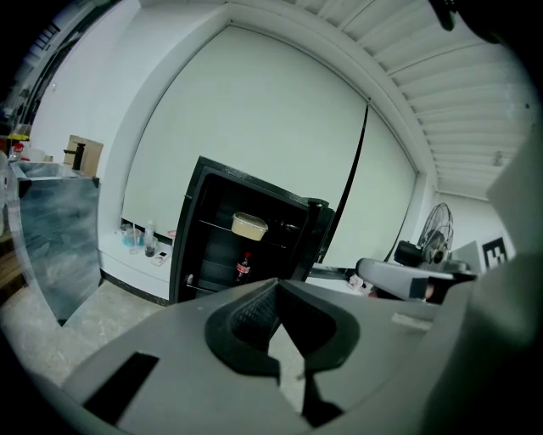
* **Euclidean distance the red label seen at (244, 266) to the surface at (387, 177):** 192.4 cm
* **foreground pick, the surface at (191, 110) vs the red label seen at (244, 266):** the red label seen at (244, 266)
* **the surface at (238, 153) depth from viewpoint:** 81.8 cm
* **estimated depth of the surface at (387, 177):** 129.2 cm
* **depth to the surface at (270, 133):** 84.8 cm
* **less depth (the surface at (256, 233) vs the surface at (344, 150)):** the surface at (256, 233)
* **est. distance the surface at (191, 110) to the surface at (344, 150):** 133.6 cm
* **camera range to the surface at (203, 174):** 30.4 cm
